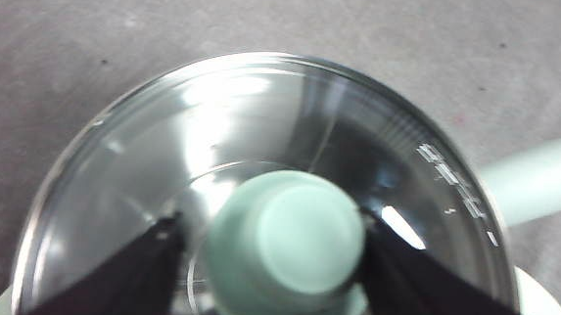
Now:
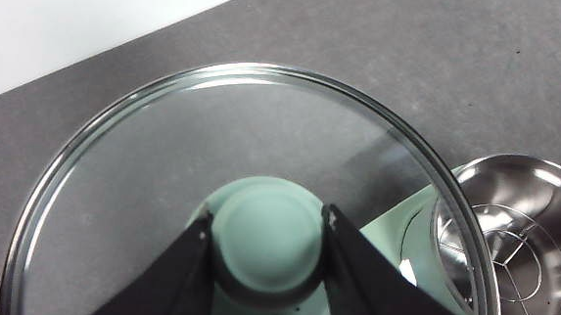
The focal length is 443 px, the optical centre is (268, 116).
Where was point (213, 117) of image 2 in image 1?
out of view
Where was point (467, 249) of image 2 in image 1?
moved
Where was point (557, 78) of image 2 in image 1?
out of view
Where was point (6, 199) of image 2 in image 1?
out of view
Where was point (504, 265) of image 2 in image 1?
hidden
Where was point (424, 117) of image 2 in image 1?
[148, 36]
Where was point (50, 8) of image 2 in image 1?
out of view
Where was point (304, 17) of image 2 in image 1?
out of view
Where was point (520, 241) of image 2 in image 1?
hidden
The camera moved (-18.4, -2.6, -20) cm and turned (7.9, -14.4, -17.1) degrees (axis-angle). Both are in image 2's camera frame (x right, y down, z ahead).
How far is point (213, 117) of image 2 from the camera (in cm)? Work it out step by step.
Match in image 1: out of view, so can't triangulate
Depth by eye ≈ 50.3 cm
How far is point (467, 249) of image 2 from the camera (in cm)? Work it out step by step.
Match in image 1: it moved, so can't triangulate
Depth by eye ≈ 15.4 cm
